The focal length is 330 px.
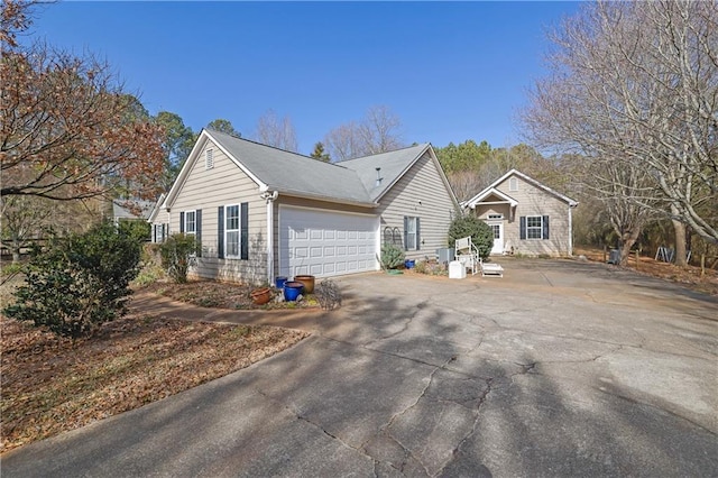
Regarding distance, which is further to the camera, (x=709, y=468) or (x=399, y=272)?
(x=399, y=272)

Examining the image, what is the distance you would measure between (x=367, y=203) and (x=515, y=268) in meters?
7.16

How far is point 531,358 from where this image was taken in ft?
12.9

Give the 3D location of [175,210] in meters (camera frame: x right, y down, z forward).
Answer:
(-7.16, -1.12, 12.78)

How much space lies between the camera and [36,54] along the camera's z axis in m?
4.78

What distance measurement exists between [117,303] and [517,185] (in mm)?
20655

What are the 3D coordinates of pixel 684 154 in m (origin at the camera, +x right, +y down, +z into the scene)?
(7.17, -1.86, 7.20)

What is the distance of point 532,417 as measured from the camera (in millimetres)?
2678

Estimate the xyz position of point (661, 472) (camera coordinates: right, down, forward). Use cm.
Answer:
(189, 146, 205)

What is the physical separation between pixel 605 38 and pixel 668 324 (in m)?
6.34

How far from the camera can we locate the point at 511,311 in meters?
6.30

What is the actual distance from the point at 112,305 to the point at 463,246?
445 inches

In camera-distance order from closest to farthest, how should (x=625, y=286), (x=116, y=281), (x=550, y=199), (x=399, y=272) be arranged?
(x=116, y=281) → (x=625, y=286) → (x=399, y=272) → (x=550, y=199)

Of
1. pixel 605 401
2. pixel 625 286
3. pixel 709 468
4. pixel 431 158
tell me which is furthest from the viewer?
pixel 431 158

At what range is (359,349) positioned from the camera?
14.3 ft

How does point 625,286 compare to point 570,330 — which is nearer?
point 570,330

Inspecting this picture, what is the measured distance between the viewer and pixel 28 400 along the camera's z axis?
3.05m

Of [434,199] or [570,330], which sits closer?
[570,330]

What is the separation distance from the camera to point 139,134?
546 centimetres

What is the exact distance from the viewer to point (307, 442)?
240 centimetres

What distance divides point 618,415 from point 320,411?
2484mm

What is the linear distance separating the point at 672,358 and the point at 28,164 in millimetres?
9048

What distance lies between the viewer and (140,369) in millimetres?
3717
